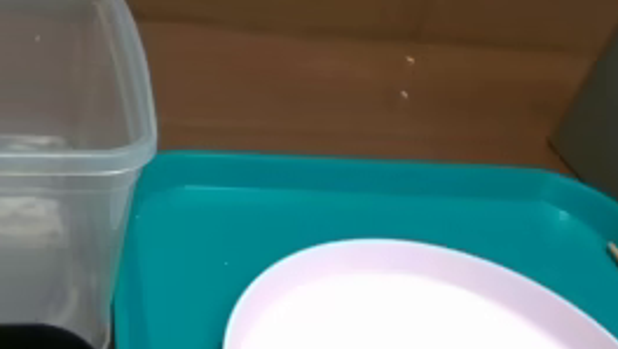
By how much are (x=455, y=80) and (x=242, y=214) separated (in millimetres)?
285

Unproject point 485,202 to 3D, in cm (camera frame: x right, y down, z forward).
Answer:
(10.3, 1.8, 47.7)

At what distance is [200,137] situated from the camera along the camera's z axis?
0.474m

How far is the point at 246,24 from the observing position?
63.6cm

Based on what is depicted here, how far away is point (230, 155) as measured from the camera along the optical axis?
42.5 centimetres

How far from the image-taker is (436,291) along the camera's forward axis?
375mm

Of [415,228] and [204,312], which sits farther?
[415,228]

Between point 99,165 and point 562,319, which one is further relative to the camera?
point 562,319

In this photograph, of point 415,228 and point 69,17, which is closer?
point 69,17

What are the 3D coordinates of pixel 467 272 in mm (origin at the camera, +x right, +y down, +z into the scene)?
(75, 48, 379)

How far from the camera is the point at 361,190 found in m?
0.453

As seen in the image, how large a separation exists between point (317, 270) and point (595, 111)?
0.888 ft

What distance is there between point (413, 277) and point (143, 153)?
17.3 centimetres

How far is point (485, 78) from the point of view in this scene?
0.650 meters

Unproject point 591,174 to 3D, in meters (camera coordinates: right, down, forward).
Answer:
(0.181, 0.002, 0.534)

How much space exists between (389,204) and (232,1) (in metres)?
0.255

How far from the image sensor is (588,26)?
28.61 inches

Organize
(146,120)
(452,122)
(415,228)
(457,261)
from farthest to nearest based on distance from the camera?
(452,122) > (415,228) > (457,261) > (146,120)

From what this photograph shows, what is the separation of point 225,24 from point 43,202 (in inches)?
15.96

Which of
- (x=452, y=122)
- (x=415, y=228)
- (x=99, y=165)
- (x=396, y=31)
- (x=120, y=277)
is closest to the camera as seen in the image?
(x=99, y=165)

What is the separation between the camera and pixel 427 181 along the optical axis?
466 mm

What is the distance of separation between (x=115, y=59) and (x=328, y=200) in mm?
170

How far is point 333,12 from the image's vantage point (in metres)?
0.651
